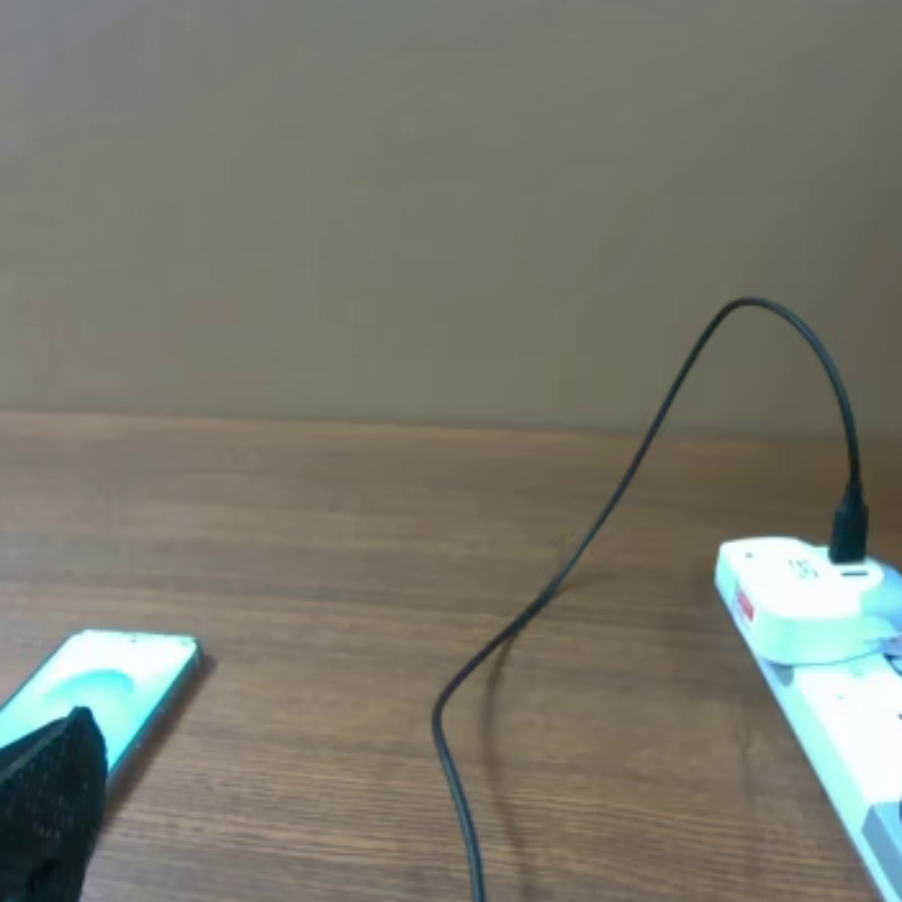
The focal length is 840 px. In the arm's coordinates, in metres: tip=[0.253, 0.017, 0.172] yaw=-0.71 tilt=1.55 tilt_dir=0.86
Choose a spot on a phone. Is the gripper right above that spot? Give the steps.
Phone: at (116, 672)
Going straight down, the gripper lands: below the picture
Error right in the picture ≈ -0.175 m
Error up in the picture ≈ 0.221 m
Picture right, in the arm's axes = (cos(yaw), sin(yaw)) = (cos(-0.71), sin(-0.71)) = (0.758, -0.652)
Picture up, in the arm's axes = (-sin(yaw), cos(yaw)) = (0.652, 0.758)
Move = error right · picture right + error up · picture up = -0.175 · (0.758, -0.652) + 0.221 · (0.652, 0.758) = (0.011, 0.282) m
Target = tip + move = (0.253, 0.017) + (0.011, 0.282) = (0.264, 0.299) m
Distance to move = √(0.011² + 0.282²) = 0.282 m
Lined up (within 0.02 m)? 0.282 ≥ 0.02, so no
